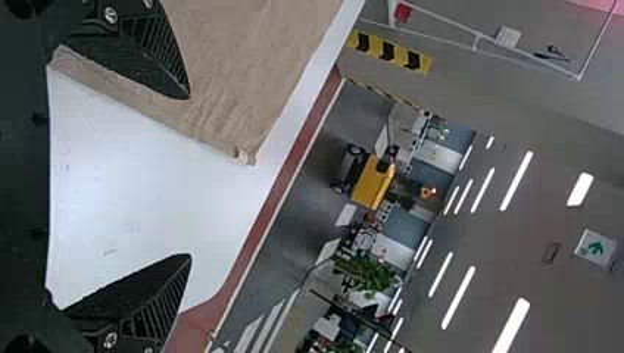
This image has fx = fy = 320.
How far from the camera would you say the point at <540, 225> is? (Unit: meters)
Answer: 4.098 m
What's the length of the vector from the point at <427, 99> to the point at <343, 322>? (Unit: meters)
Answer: 9.856 m
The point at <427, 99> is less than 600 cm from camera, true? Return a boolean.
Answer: true
